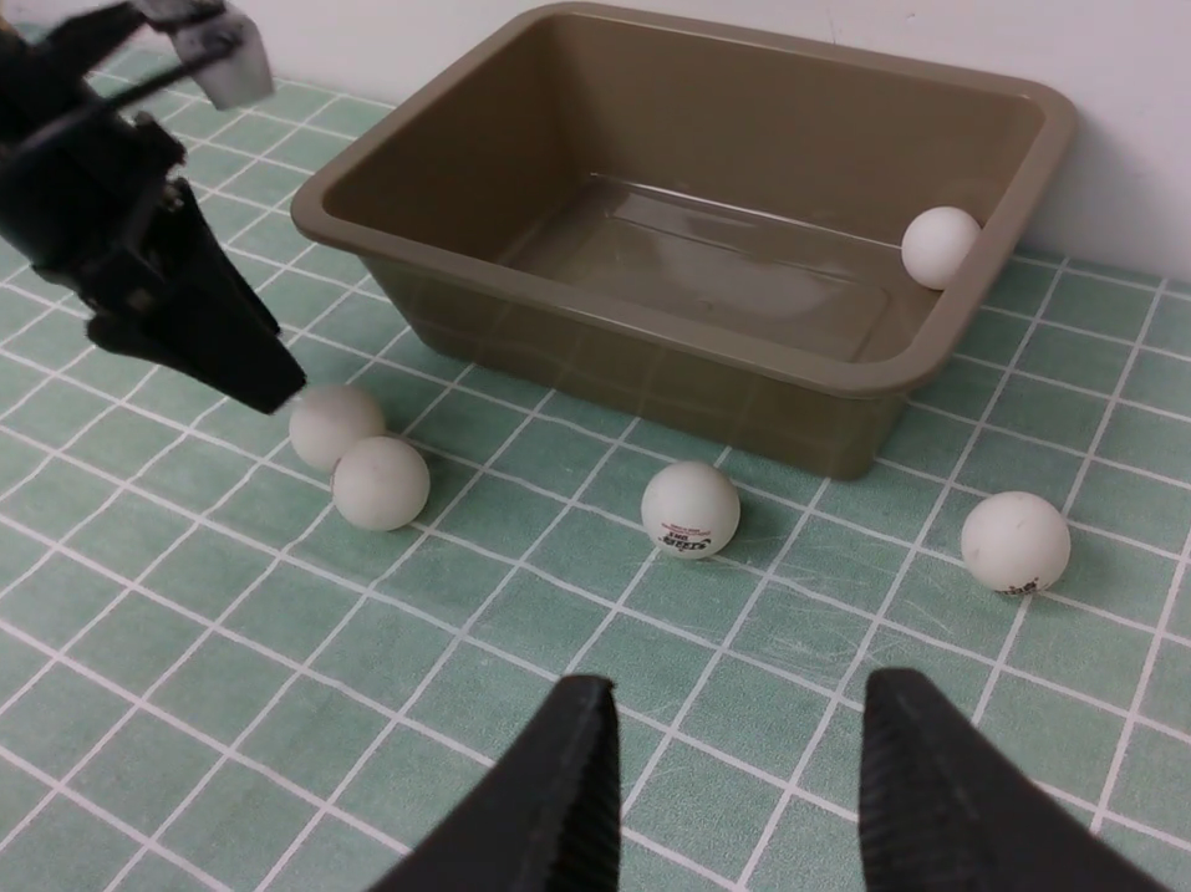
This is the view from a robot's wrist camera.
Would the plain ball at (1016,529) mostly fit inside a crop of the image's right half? yes
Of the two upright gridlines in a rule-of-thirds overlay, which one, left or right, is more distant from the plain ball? left
